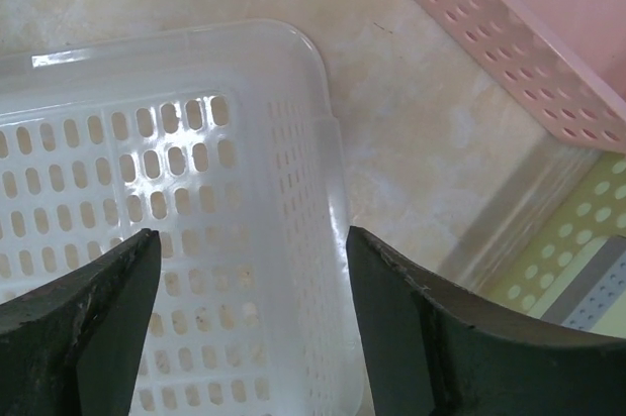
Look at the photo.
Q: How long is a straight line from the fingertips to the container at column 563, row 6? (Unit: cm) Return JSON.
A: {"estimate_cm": 23.0}
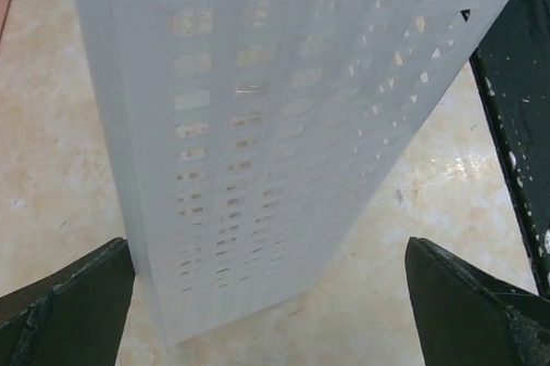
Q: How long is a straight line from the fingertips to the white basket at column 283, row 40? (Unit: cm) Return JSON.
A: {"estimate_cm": 6.9}
